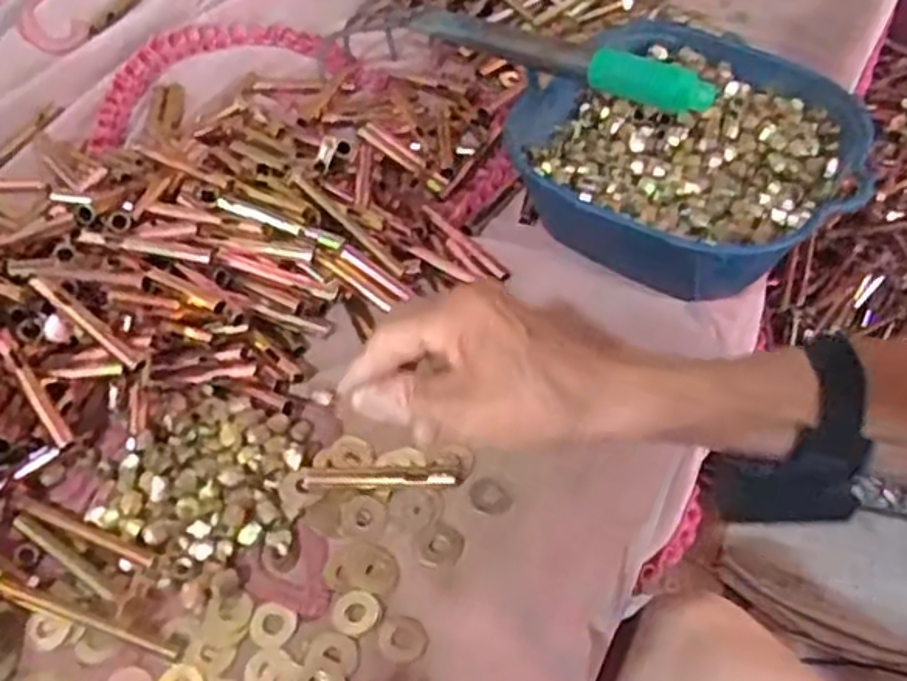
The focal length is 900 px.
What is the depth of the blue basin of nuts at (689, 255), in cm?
65.0
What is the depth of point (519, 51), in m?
0.65
